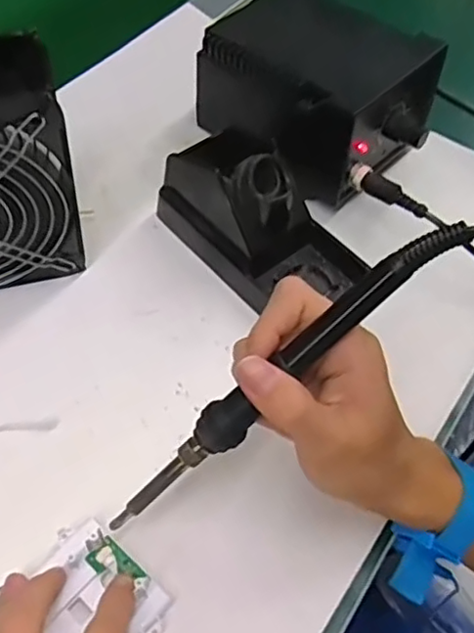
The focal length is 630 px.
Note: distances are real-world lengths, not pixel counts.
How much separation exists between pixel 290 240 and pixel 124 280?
0.116 m

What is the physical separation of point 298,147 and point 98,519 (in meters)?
0.283

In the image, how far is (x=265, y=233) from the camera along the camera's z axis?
1.333 feet

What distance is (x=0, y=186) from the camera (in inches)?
12.93

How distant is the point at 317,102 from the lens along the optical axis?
421mm

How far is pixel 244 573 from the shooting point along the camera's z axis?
0.347 meters

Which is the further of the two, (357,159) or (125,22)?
(125,22)

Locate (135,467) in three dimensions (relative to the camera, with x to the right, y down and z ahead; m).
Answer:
(-0.058, 0.086, 0.360)

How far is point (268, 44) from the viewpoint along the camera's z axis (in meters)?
0.430

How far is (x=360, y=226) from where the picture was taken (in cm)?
46.5

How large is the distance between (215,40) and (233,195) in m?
0.135

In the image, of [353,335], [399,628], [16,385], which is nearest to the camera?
[353,335]

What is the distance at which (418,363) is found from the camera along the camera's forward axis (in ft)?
1.687

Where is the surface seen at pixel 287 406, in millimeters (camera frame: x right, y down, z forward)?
(21, 38, 268)

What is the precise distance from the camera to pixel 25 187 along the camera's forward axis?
33.5 centimetres

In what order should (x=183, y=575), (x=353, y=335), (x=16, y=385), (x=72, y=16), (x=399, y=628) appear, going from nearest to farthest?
(x=353, y=335)
(x=183, y=575)
(x=16, y=385)
(x=399, y=628)
(x=72, y=16)

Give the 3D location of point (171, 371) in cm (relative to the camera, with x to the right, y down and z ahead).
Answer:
(-4.0, 3.4, 38.9)

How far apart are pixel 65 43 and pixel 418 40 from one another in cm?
60.0

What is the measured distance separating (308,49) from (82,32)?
0.567 meters

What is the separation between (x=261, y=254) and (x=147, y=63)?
9.68 inches

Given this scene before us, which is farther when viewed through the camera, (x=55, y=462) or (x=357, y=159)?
(x=357, y=159)

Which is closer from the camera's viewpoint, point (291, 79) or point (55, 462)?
point (55, 462)

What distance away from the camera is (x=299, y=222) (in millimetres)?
426
